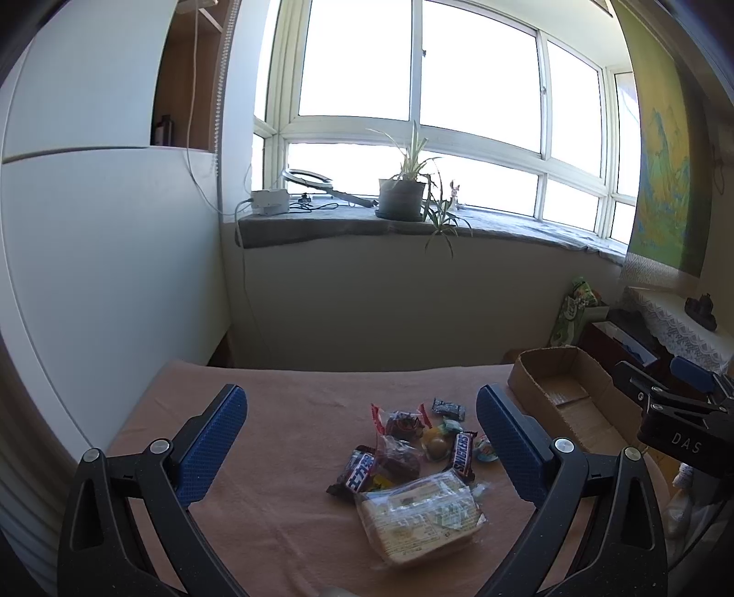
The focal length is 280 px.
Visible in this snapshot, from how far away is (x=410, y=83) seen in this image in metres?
1.185

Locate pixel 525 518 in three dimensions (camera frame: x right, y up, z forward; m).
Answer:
(0.186, -0.242, 0.209)

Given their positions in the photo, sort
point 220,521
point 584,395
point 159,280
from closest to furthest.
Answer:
point 220,521, point 584,395, point 159,280

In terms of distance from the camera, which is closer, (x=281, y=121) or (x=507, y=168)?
(x=281, y=121)

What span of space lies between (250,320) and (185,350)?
11.68 inches

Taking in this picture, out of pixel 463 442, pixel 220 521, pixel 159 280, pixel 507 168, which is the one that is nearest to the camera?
pixel 220 521

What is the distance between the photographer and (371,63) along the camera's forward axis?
44.22 inches

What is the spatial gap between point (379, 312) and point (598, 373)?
24.41 inches

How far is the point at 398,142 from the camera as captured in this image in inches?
51.61

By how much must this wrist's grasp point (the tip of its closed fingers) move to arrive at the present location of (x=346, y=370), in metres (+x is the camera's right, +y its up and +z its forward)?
(-0.052, -0.186, 0.795)

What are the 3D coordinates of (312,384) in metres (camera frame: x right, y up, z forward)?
(-0.078, -0.126, 0.428)

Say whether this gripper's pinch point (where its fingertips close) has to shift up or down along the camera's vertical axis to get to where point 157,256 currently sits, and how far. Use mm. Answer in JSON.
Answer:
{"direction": "up", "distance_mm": 126}

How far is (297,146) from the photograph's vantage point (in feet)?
4.293

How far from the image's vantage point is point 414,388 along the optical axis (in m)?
0.432

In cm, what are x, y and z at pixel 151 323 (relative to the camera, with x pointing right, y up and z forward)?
(-38.3, -3.5, 40.8)

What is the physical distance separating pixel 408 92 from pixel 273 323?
4.521 ft

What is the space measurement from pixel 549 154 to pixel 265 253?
1.828m

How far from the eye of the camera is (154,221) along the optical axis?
399 mm

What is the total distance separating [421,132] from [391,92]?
0.288m

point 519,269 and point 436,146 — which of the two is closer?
point 519,269

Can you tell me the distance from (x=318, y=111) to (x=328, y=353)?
4.069ft

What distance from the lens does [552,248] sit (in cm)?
80.0

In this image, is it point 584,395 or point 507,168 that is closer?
point 584,395

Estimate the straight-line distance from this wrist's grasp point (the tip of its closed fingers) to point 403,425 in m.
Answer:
0.237

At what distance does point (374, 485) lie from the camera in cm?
26.6

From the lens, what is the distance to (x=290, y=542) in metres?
0.199

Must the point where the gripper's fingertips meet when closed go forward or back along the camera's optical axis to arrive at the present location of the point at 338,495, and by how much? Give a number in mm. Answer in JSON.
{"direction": "forward", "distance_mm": 123}
